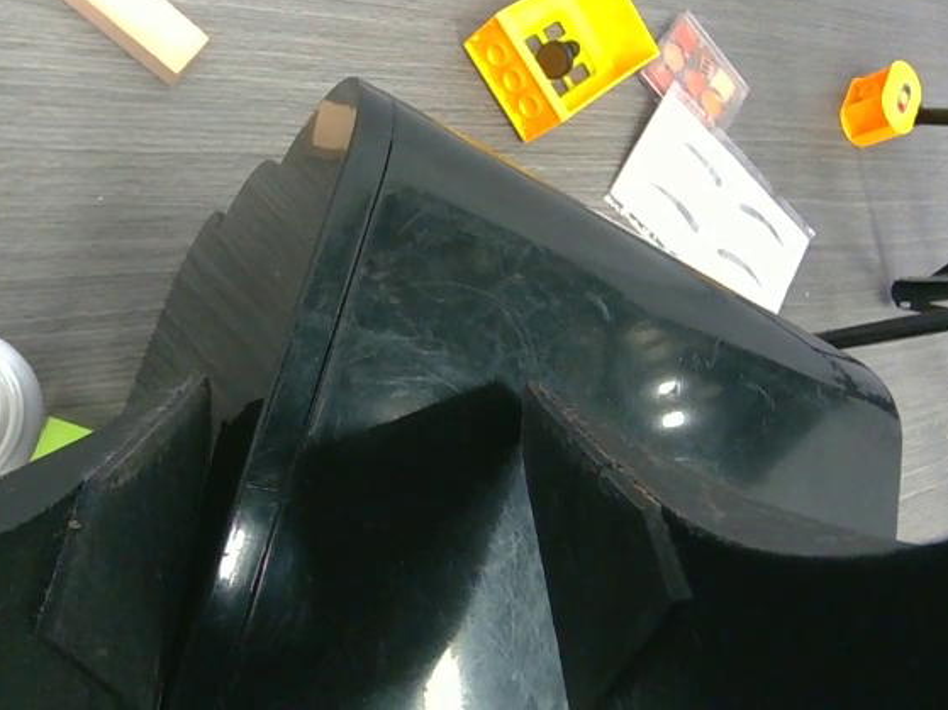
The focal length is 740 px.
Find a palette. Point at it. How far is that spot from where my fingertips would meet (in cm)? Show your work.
Where the fingertips would meet: pixel (364, 396), depth ≈ 14.9 cm
Palette: pixel (692, 65), depth ≈ 47.6 cm
Ahead = object depth − fingertip depth = 47.6 − 14.9 = 32.7 cm
Right of the fingertips ≈ 20.9 cm
Down from the fingertips ≈ -17.7 cm
Straight-line distance = √(ahead² + right² + down²) = √(32.7² + 20.9² + (-17.7)²) = 42.7 cm
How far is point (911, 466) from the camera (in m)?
0.526
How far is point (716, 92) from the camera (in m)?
0.481
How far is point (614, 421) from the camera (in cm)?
16.4
